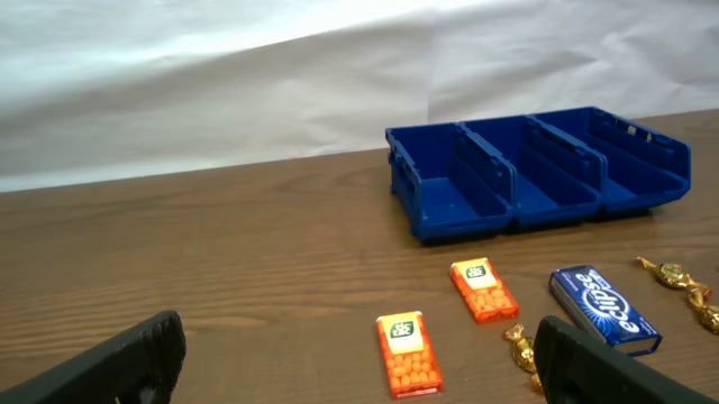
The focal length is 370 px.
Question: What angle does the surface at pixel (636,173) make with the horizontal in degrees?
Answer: 89 deg

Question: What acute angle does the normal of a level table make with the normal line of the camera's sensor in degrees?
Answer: 59 deg

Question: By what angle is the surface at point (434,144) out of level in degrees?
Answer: 89 deg

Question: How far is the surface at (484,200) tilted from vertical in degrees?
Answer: 2 deg

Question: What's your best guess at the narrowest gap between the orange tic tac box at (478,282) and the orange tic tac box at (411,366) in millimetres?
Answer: 45 millimeters

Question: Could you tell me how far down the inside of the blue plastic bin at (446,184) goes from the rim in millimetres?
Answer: 80 millimeters

